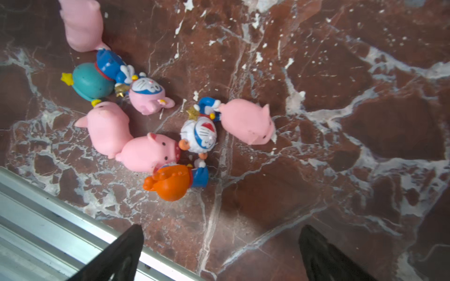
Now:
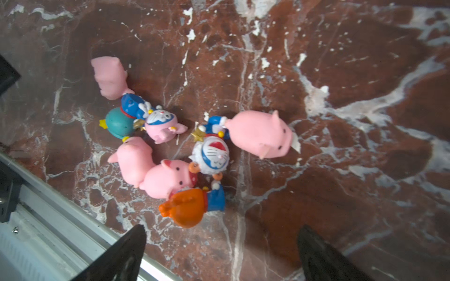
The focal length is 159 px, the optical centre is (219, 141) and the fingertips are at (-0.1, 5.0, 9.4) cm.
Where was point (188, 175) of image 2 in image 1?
[174, 152]
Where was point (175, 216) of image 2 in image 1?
[160, 190]
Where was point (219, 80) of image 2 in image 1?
[214, 62]
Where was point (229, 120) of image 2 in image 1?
[223, 104]
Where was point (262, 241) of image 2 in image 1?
[233, 214]
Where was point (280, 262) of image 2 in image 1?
[246, 231]
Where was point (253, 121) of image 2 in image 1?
[246, 110]
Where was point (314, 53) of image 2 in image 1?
[300, 61]
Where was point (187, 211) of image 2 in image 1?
[175, 186]
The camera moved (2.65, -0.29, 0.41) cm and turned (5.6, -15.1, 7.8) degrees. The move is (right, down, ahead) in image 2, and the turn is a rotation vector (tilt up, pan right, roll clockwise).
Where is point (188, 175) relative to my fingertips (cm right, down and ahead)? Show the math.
In image 1: (174, 152)
Lens distortion: small
Without the rotation = (174, 152) rotated by (-5.6, 15.1, -7.8) degrees = (220, 170)
Shift in x = 220 − 188 = 32 px
Pixels from centre = 220 − 219 = 1 px
Depth = (focal length × move right − pixels from centre × move ahead) / shift = (159 × 2.65 − 1 × 0.41) / 32 = (421.35 − 0.41) / 32 = 420.94 / 32 = 13.2 cm
Right of the camera = (x − centre x) × depth / focal length = (188 − 219) × 13.2 / 159 = -2.6 cm
Down from the camera = (y − centre y) × depth / focal length = (175 − 141) × 13.2 / 159 = 2.8 cm
From the fingertips = (right, down, depth) − fingertips = (-2.6, 2.8, 13.2) − (-0.1, 5.0, 9.4) = (-2.5, -2.2, 3.8) cm
Would closing now pinch that exact spot? no
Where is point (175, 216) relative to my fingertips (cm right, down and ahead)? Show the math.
In image 1: (160, 190)
Lens distortion: small
Without the rotation = (160, 190) rotated by (-5.6, 15.1, -7.8) degrees = (211, 209)
Shift in x = 211 − 175 = 36 px
Pixels from centre = 211 − 219 = -8 px
Depth = (focal length × move right − pixels from centre × move ahead) / shift = (159 × 2.65 − (-8) × 0.41) / 36 = (421.35 − (-3.28)) / 36 = 424.63 / 36 = 11.8 cm
Right of the camera ≈ -3.2 cm
Down from the camera ≈ 5.2 cm
From the fingertips = (right, down, depth) − fingertips = (-3.2, 5.2, 11.8) − (-0.1, 5.0, 9.4) = (-3.1, 0.2, 2.4) cm
Would closing now pinch that exact spot? no
